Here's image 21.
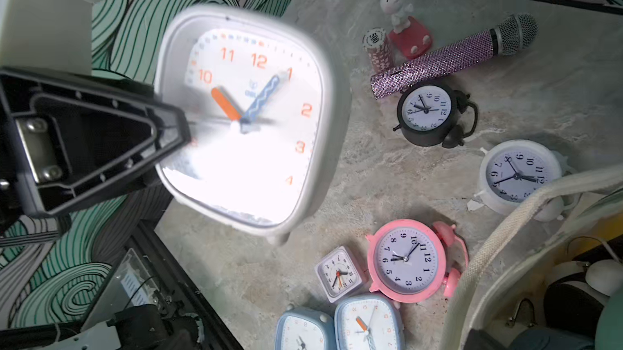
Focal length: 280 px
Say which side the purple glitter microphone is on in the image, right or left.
right

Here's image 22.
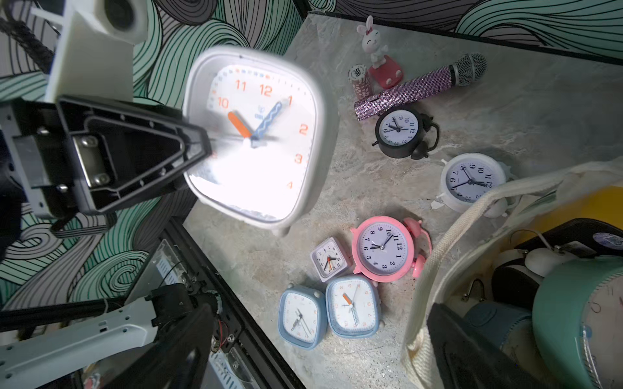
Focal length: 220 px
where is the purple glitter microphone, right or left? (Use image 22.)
right

